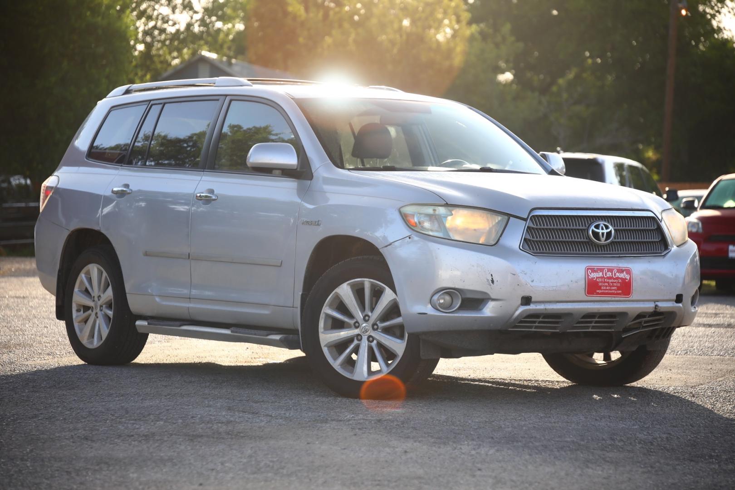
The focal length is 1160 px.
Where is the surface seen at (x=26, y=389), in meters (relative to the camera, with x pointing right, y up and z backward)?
(-2.08, -0.88, -7.05)

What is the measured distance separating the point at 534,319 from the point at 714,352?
12.5 ft

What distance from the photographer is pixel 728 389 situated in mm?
7188

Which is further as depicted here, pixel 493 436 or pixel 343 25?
pixel 343 25

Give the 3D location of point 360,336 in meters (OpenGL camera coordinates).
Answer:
(-0.04, -0.52, -6.60)

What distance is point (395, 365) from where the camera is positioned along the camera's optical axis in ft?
21.1

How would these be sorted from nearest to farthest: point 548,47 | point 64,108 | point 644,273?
1. point 644,273
2. point 64,108
3. point 548,47

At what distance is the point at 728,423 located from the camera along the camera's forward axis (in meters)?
5.97

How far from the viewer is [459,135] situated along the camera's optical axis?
25.8 ft

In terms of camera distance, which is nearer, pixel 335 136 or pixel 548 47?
pixel 335 136

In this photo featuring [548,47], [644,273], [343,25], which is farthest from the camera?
[548,47]

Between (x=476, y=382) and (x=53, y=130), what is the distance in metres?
22.1

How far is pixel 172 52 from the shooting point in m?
60.7

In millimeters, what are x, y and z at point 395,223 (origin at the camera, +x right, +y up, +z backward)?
(155, 118, -6336)

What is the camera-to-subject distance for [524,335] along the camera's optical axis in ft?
20.9

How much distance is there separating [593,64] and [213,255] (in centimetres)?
5362

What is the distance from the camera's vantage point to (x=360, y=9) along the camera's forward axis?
53750mm

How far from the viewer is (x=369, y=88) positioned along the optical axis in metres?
8.28

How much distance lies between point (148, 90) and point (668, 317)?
4408 millimetres

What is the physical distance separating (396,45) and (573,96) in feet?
41.1

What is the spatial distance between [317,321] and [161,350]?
326cm

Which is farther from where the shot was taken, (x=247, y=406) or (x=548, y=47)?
(x=548, y=47)

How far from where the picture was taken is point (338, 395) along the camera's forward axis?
672 cm
